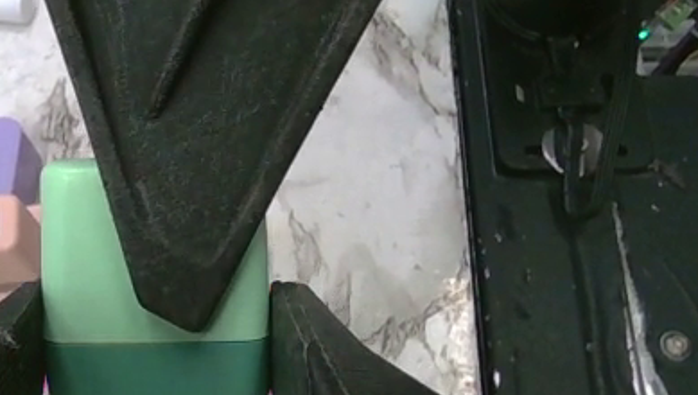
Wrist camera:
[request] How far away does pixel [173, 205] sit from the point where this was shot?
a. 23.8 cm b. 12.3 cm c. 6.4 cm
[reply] b
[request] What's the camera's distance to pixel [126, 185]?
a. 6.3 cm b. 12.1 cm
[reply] b
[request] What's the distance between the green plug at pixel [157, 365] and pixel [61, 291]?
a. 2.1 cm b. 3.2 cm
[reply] a
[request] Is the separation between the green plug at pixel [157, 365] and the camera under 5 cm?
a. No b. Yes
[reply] a
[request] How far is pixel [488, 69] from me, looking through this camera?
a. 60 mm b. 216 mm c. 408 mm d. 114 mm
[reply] c
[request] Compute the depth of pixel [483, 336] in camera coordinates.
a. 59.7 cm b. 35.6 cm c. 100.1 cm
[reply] b
